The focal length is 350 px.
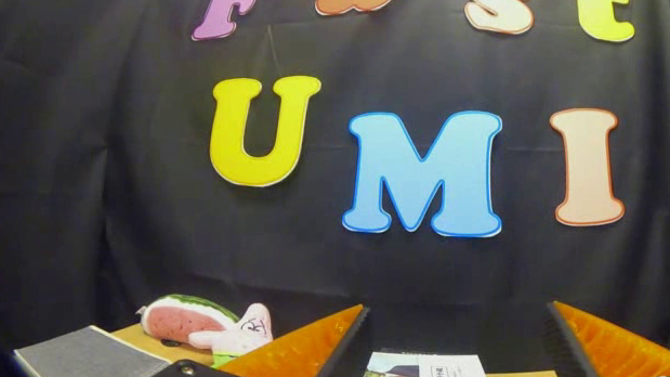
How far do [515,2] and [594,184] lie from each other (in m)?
0.587

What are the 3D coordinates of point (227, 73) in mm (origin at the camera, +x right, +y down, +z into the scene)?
(-331, -357, 948)

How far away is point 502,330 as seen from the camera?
674 millimetres

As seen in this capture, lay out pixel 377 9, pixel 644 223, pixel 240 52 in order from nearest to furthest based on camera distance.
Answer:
pixel 644 223 → pixel 377 9 → pixel 240 52

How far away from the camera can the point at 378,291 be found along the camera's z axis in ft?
2.534

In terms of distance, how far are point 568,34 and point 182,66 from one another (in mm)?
1132

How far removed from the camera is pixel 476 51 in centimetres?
74.4

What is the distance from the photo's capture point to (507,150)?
70.4 centimetres

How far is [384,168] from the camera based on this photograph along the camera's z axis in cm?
78.7

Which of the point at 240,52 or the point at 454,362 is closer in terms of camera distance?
the point at 454,362

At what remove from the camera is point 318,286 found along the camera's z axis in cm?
81.6

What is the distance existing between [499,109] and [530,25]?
0.293 metres

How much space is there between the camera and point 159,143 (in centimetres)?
99.9

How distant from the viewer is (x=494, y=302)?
27.03 inches

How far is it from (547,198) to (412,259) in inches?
13.21

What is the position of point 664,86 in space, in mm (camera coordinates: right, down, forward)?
(789, -299, 562)

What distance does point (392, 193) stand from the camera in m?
0.777

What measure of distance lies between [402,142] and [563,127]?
37.5cm

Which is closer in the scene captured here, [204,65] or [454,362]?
[454,362]

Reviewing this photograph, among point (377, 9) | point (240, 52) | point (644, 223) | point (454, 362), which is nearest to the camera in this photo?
point (454, 362)

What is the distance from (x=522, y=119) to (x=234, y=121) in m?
0.727

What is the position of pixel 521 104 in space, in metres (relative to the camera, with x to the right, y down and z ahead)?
(0.411, -0.221, 0.700)
